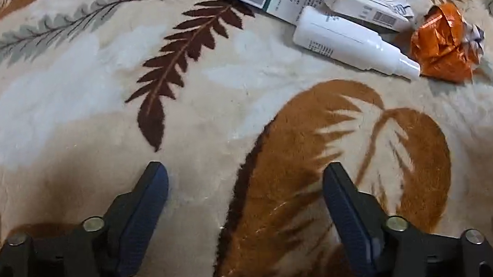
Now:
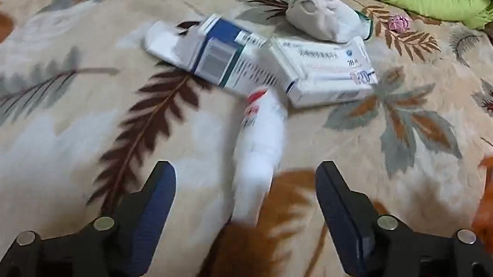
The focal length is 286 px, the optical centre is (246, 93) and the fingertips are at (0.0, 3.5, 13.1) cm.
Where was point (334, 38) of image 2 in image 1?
out of view
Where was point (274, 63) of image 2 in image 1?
out of view
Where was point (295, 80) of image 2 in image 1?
out of view
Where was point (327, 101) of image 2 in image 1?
[364, 17]
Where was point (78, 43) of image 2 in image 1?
out of view
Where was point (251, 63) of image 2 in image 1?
out of view
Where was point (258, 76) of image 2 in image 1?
out of view
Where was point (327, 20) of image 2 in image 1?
out of view
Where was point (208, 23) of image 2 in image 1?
out of view
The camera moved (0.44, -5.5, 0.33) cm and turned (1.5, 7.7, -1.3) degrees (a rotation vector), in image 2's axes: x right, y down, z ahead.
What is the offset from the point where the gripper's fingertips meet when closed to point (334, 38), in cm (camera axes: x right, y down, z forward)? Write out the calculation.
In image 1: out of view, so can't triangulate
Depth by eye ~ 29.6 cm
Right of the camera ~ 9.6 cm
Down from the camera ~ -6.0 cm
Offset = (right, down, depth) - fingertips = (9.6, -6.0, 29.6) - (0.0, 3.5, 13.1) = (9.6, -9.5, 16.5) cm
Between the fingers? no
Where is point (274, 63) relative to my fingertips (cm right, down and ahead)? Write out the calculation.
In image 1: out of view, so can't triangulate
Depth by eye ~ 19.2 cm
Right of the camera = (x - centre x) * depth / focal length = (274 - 246) * 19.2 / 286 = 1.9 cm
Down from the camera = (y - centre y) * depth / focal length = (63 - 93) * 19.2 / 286 = -2.0 cm
Offset = (right, down, depth) - fingertips = (1.9, -2.0, 19.2) - (0.0, 3.5, 13.1) = (1.9, -5.5, 6.1) cm
Between the fingers? no
